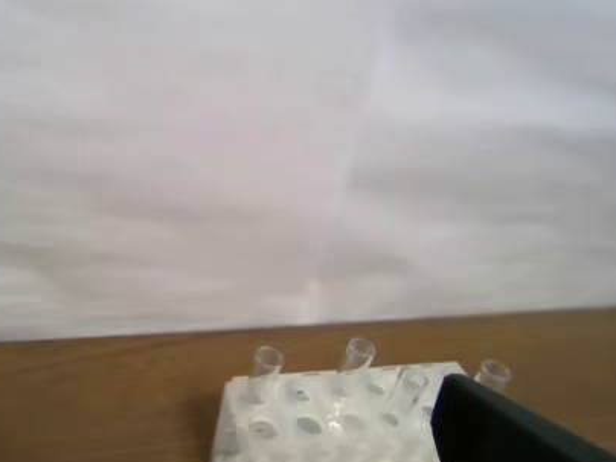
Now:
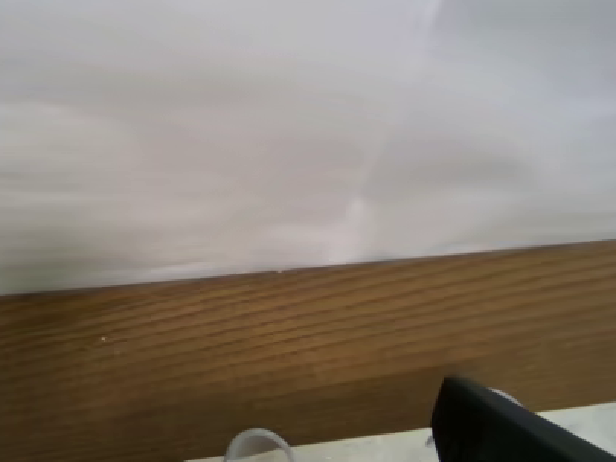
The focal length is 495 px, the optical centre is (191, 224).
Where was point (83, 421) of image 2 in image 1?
[154, 405]
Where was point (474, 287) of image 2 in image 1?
[391, 339]
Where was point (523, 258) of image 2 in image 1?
[423, 324]
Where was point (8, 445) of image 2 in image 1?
[112, 416]
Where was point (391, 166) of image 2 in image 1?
[331, 260]
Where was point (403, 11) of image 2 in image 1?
[328, 180]
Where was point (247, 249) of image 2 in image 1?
[248, 311]
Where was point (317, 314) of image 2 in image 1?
[292, 352]
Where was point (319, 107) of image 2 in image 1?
[288, 226]
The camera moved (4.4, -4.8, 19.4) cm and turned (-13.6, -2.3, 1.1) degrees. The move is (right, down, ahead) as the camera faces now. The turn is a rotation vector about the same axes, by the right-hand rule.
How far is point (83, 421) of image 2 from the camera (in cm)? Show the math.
Same point in image 1: (154, 405)
Lens distortion: small
Corrected for the turn = (154, 405) rotated by (13.6, 2.3, -1.1) degrees = (178, 280)
Shift in y = 280 - 421 = -141 px
Pixels from centre = 280 - 224 = 56 px
Depth = (focal length * move down - pixels from centre * move ahead) / shift = (495 * (-4.8) - 56 * 19.4) / (-141) = (-2376 - 1086.4) / (-141) = -3462.4 / (-141) = 24.6 cm
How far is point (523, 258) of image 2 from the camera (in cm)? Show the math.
Same point in image 1: (423, 324)
Lens distortion: small
Corrected for the turn = (423, 324) rotated by (13.6, 2.3, -1.1) degrees = (444, 201)
Shift in x = 444 - 523 = -79 px
Pixels from centre = 444 - 191 = 253 px
Depth = (focal length * move right - pixels from centre * move ahead) / shift = (495 * 4.4 - 253 * 19.4) / (-79) = (2178 - 4908.2) / (-79) = -2730.2 / (-79) = 34.6 cm
